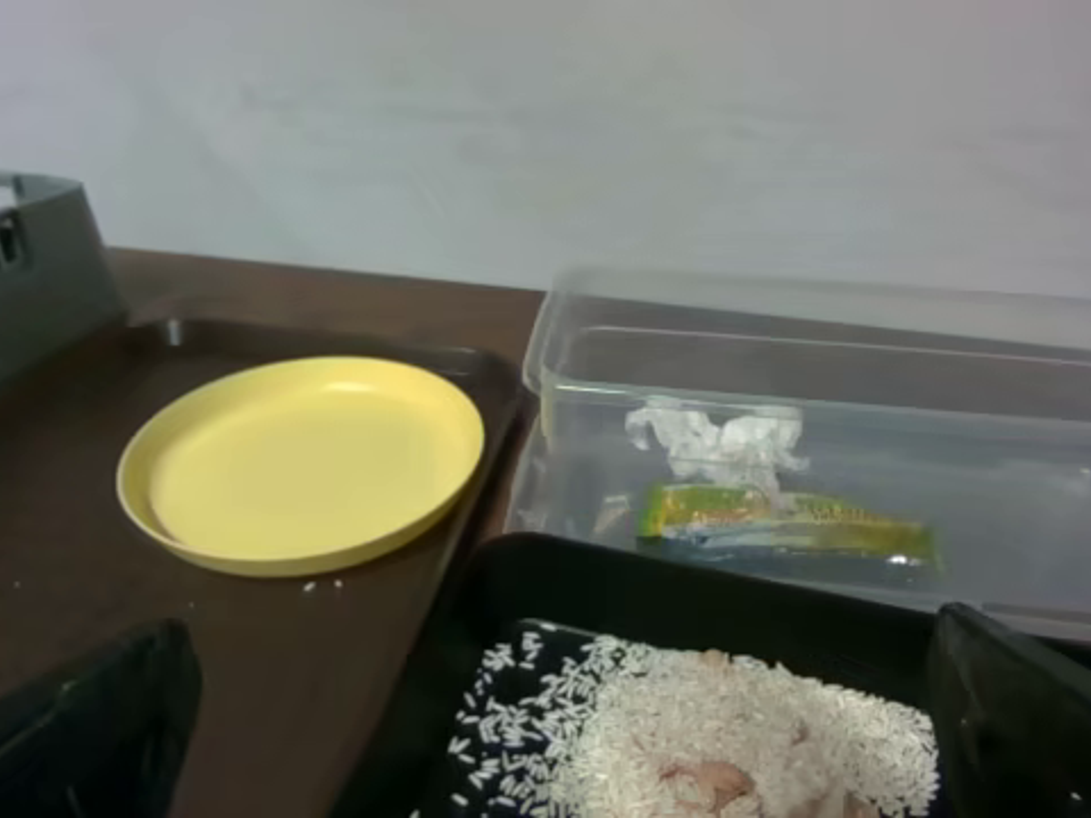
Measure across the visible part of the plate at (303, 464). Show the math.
True size ≈ 18.0 cm
Opposite edges: (121, 497), (482, 437)
Size in the image = √((482 - 121)² + (497 - 437)²) = 366 px
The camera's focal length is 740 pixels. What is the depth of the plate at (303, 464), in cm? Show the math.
Depth = focal length × true size / size in the image = 740 × 18.0 / 366 = 36.4 cm
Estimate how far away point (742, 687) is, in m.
0.28
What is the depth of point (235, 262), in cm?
66.4
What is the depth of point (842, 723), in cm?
26.7
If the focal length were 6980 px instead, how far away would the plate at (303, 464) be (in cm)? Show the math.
Depth = focal length × true size / size in the image = 6980 × 18.0 / 366 = 343.3 cm
